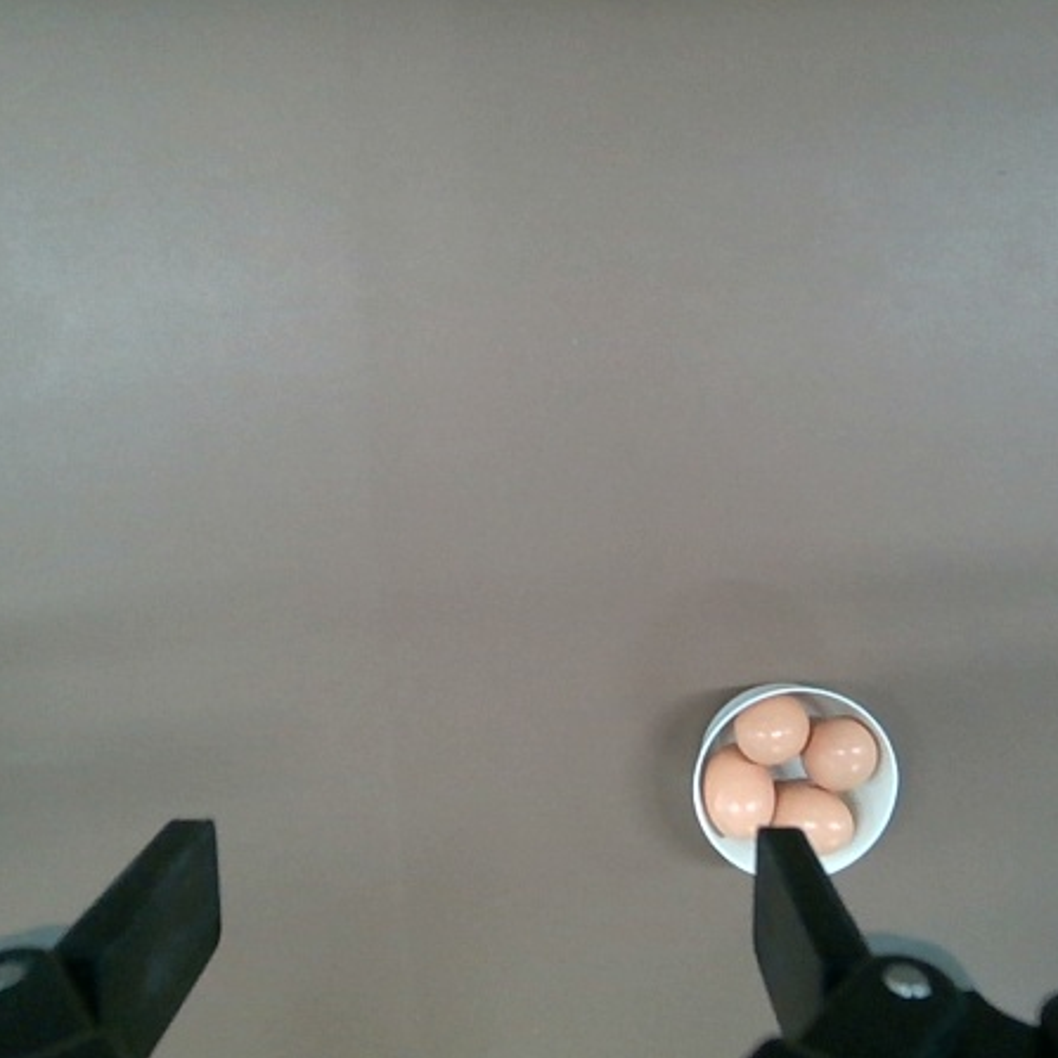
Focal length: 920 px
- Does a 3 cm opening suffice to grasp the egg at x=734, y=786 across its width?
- No
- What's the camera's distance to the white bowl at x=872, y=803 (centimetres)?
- 53.4 cm
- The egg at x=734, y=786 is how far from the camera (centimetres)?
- 52.4 cm
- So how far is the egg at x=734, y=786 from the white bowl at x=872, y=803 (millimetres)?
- 84 mm
